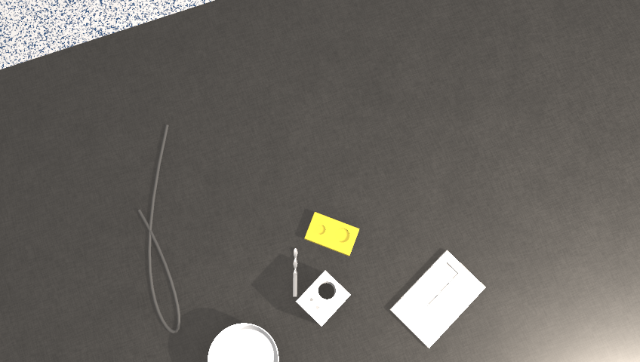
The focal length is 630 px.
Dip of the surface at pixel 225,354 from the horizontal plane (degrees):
0
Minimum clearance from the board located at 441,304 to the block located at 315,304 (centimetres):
7.0
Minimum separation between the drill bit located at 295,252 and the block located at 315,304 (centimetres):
0.5
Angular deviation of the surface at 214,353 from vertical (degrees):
11
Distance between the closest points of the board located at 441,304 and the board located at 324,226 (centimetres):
10.7
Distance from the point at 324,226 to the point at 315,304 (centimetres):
13.5
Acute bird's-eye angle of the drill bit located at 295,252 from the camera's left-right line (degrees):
90
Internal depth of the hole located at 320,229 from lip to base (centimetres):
0.3
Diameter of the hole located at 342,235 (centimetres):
2.4
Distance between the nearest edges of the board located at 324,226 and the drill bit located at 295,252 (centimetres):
2.0
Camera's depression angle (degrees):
79
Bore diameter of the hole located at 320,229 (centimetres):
1.6
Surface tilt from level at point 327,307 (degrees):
0
